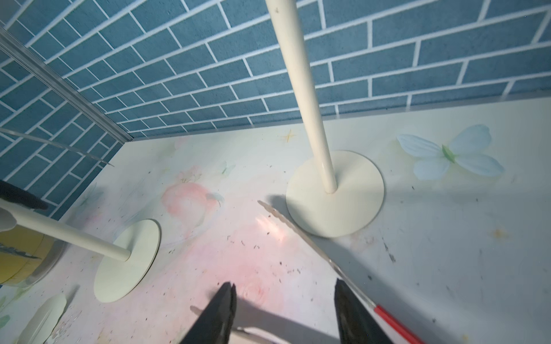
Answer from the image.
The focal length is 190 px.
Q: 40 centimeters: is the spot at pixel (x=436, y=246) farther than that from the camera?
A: no
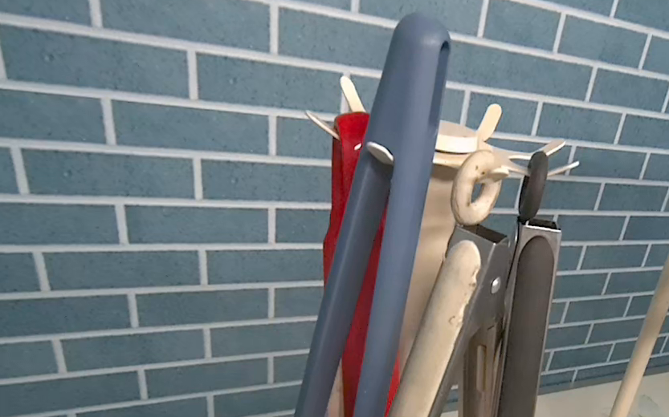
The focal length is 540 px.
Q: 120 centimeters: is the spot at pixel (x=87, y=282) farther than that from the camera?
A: no
